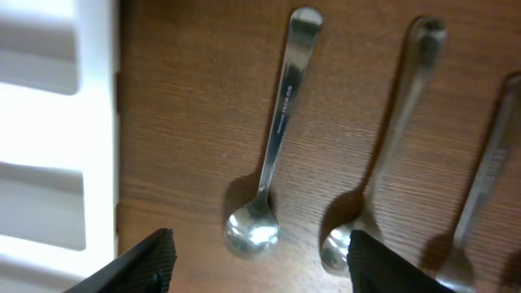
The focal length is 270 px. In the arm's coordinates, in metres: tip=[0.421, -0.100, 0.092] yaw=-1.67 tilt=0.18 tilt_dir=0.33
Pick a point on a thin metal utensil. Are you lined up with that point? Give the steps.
Thin metal utensil: pixel (454, 277)
Where the gripper would land: (269, 158)
Offset right in the image: about 0.139 m
Offset up in the image: about -0.085 m
Image right, in the arm's axes = (cos(yaw), sin(yaw)) = (cos(-1.67), sin(-1.67)) = (-0.099, -0.995)
Image up, in the arm's axes = (-sin(yaw), cos(yaw)) = (0.995, -0.099)
Move = offset right * image right + offset up * image up = 0.139 * (-0.099, -0.995) + (-0.085) * (0.995, -0.099) = (-0.098, -0.130) m
Target = tip + move = (0.421, -0.100) + (-0.098, -0.130) = (0.323, -0.230) m
Length of the move = sqrt((-0.098)^2 + (-0.130)^2) = 0.163 m
Lined up (within 0.02 m)? 0.163 >= 0.02, so no
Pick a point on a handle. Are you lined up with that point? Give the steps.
Handle: pixel (427, 32)
Where the gripper would land: (269, 158)
Offset right in the image: about 0.095 m
Offset up in the image: about 0.083 m
Image right, in the arm's axes = (cos(yaw), sin(yaw)) = (cos(-1.67), sin(-1.67)) = (-0.099, -0.995)
Image up, in the arm's axes = (-sin(yaw), cos(yaw)) = (0.995, -0.099)
Move = offset right * image right + offset up * image up = 0.095 * (-0.099, -0.995) + 0.083 * (0.995, -0.099) = (0.073, -0.103) m
Target = tip + move = (0.421, -0.100) + (0.073, -0.103) = (0.494, -0.203) m
Length of the move = sqrt(0.073^2 + (-0.103)^2) = 0.126 m
Lined up (within 0.02 m)? 0.126 >= 0.02, so no
